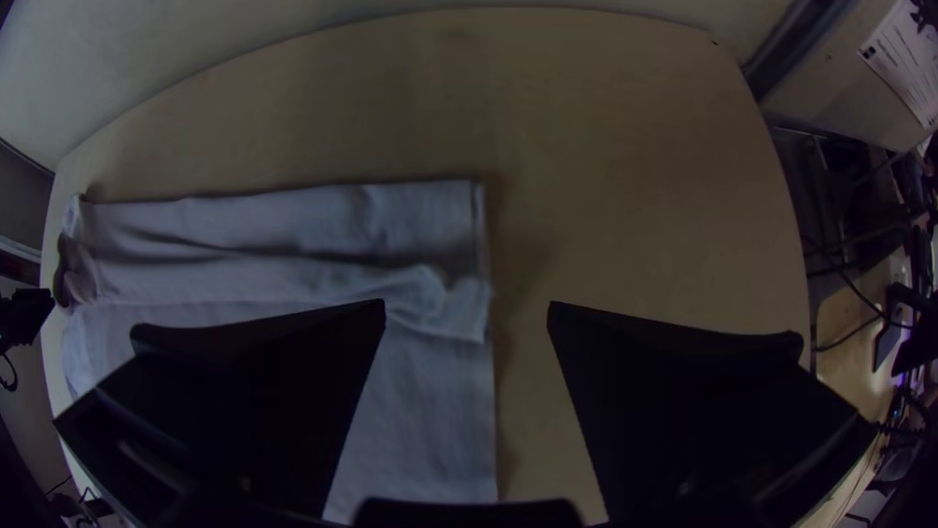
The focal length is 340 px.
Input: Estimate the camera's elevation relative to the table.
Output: 205 mm
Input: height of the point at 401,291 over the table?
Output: 16 mm
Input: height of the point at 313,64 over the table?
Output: 0 mm
